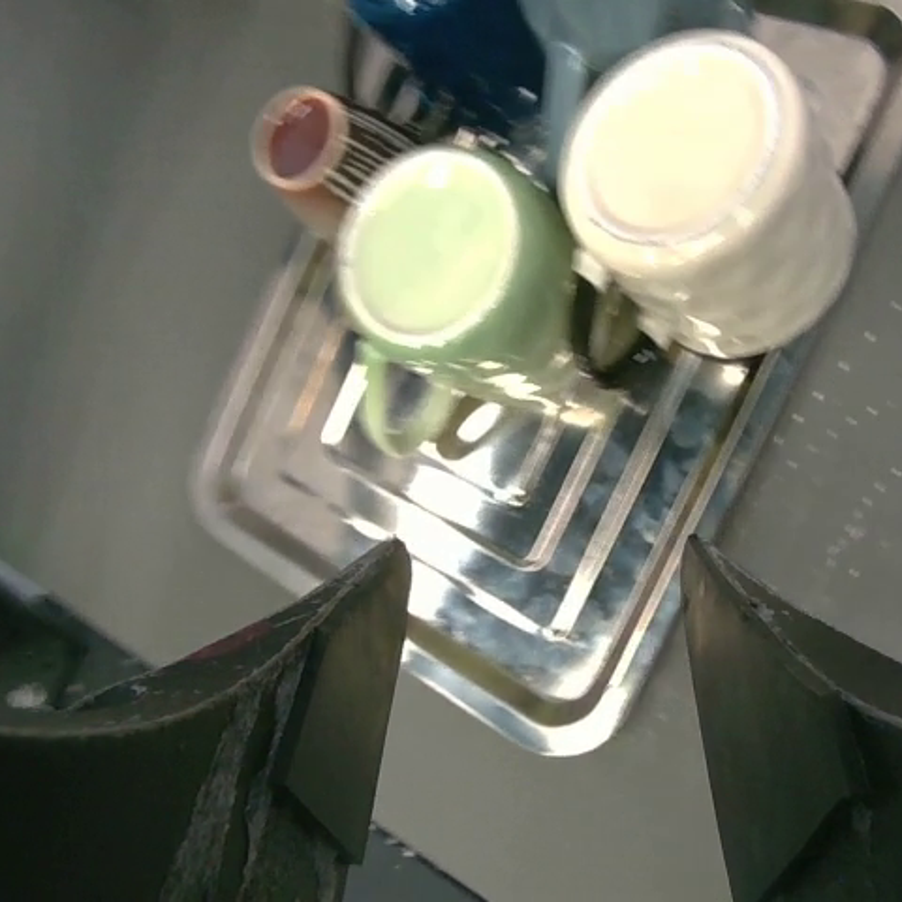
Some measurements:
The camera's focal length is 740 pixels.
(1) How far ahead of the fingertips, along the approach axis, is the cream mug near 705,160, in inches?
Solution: 5.3 inches
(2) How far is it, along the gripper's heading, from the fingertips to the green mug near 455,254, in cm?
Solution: 13.7 centimetres
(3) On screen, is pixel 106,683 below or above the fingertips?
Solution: Below
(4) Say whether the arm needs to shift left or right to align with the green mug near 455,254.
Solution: Left
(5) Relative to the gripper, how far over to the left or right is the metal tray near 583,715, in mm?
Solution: Right 12 millimetres
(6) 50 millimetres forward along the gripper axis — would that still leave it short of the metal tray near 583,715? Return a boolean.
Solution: False
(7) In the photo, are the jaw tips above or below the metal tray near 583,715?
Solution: Above
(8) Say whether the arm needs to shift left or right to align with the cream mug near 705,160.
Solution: Right
